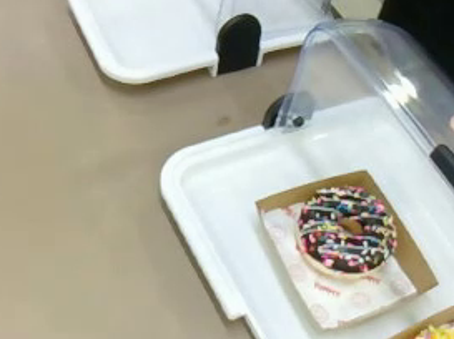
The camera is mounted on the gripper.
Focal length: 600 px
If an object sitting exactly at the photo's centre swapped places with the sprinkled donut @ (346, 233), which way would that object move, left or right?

right

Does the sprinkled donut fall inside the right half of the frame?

yes

